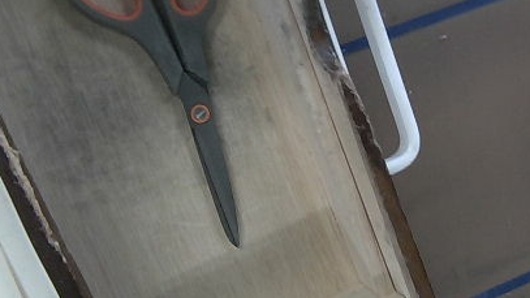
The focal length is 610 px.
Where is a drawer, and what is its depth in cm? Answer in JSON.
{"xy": [81, 125], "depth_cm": 33.6}
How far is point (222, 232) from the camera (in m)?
0.36
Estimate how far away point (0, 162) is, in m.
0.25
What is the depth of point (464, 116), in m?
0.51
